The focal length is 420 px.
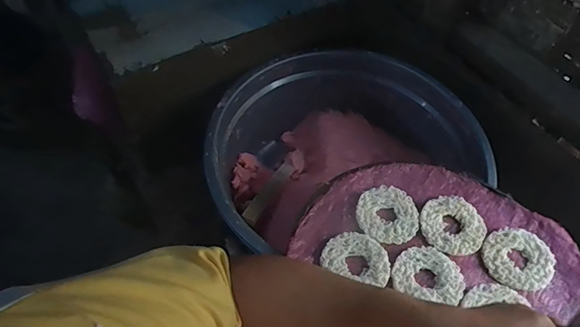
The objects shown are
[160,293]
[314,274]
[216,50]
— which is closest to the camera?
[160,293]

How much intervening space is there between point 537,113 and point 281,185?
1.573ft

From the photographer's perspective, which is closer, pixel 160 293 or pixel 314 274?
pixel 160 293

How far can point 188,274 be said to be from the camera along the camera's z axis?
0.316 meters

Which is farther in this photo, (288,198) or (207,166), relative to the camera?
(288,198)

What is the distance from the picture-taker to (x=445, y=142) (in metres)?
0.721

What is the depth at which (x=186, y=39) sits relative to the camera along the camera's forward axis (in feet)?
1.958

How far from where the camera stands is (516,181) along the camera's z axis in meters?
0.675

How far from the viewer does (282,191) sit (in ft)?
2.191

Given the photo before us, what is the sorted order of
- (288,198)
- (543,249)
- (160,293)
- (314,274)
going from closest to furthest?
(160,293) < (314,274) < (543,249) < (288,198)

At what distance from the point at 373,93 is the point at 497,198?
0.964 ft

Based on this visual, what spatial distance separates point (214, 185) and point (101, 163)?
102.0 centimetres

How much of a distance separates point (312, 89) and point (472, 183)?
12.62 inches

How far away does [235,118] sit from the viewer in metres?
0.670

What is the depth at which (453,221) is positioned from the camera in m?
0.534

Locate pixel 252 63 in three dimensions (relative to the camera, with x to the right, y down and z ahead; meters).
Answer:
(-0.063, -0.167, 0.690)

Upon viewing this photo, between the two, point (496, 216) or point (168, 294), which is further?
point (496, 216)

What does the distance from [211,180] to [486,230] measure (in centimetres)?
35.8

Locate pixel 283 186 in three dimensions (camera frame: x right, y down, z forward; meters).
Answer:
(-0.010, 0.037, 0.678)

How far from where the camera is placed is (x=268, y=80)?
2.287 feet

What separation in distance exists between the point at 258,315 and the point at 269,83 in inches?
17.81

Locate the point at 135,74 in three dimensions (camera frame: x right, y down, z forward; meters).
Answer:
(-0.216, -0.124, 0.580)

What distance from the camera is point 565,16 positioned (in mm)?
731
